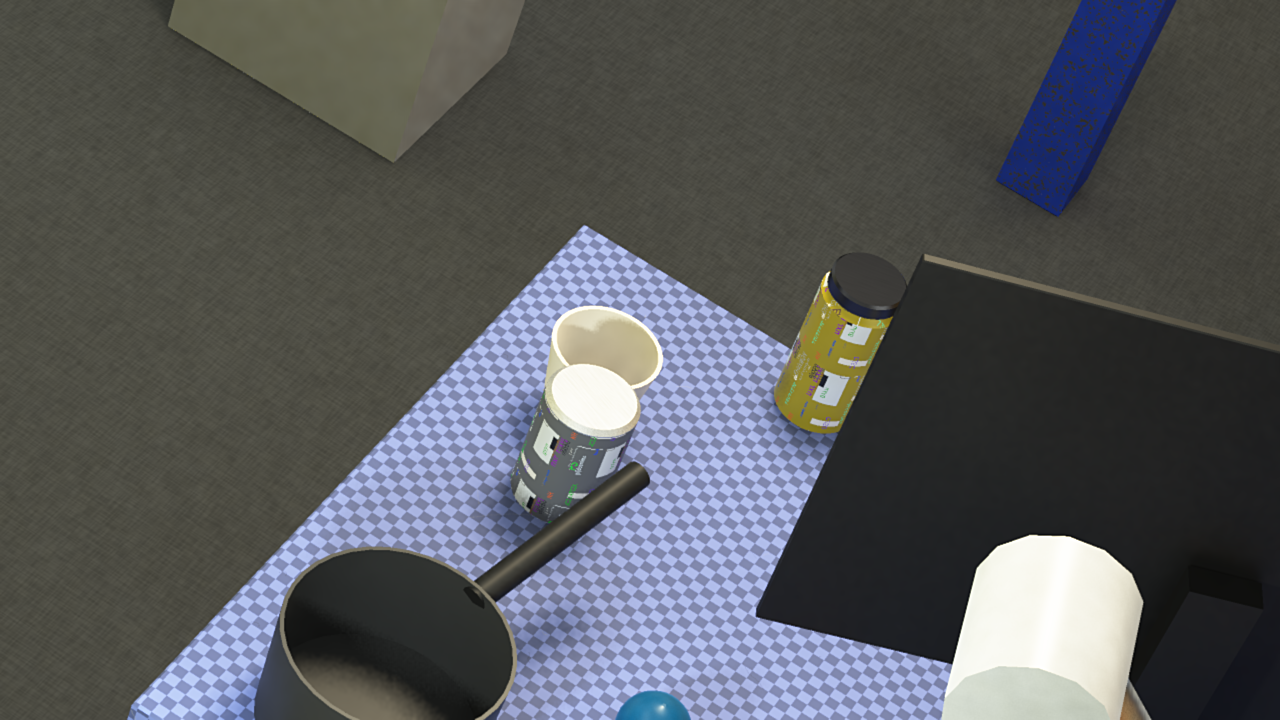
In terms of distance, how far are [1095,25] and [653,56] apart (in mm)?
520

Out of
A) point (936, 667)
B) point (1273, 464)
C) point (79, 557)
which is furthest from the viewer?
point (79, 557)

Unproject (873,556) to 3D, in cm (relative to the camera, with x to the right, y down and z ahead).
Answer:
(16.4, 13.8, 277.9)

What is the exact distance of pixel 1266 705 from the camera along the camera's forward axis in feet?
9.394

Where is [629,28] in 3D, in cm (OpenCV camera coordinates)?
(-1.2, -38.6, 461.4)

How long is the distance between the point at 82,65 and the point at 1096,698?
84.35 inches

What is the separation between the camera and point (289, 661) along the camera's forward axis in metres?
2.718

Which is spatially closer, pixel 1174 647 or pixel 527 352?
pixel 1174 647

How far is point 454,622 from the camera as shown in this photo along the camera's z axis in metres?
2.844

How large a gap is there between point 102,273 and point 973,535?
5.129 feet

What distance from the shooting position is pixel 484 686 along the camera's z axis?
2833 millimetres

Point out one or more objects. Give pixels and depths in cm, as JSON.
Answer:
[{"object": "pot", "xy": [411, 627], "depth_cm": 286.6}, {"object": "can", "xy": [574, 439], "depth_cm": 294.2}]

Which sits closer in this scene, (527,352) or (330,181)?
(527,352)

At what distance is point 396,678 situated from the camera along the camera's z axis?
2.856 m

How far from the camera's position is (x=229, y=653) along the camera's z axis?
2.833 m

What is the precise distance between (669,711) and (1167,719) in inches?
14.04

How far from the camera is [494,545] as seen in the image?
9.774ft

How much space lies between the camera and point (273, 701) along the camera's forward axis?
275.4 cm
